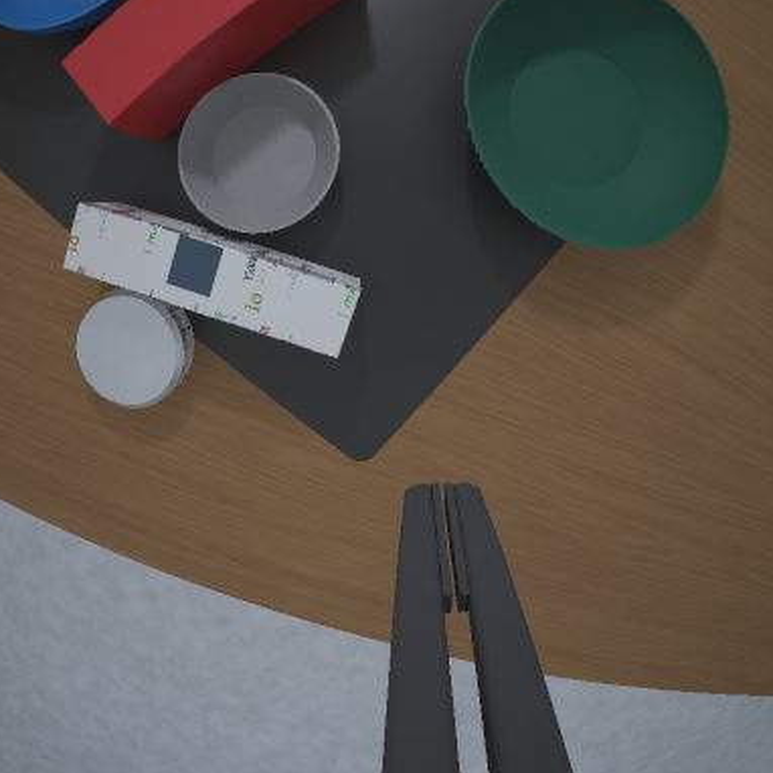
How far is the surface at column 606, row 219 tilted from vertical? 41°
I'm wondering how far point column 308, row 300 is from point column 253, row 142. 12.6 cm
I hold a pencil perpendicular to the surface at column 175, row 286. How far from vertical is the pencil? 0°
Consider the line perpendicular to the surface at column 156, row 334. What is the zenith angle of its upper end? 0°
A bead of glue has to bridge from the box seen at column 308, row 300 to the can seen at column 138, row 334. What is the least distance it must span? 0.7 cm
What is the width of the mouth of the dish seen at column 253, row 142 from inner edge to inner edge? 10.0 cm
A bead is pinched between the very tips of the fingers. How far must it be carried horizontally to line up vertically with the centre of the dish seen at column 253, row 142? 12.7 cm
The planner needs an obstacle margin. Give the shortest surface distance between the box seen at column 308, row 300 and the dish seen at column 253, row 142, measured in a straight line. 0.7 cm
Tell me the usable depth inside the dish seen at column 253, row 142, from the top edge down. 2.8 cm
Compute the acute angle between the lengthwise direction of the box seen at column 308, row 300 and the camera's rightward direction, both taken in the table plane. 20°
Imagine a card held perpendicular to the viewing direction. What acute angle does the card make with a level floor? 17°
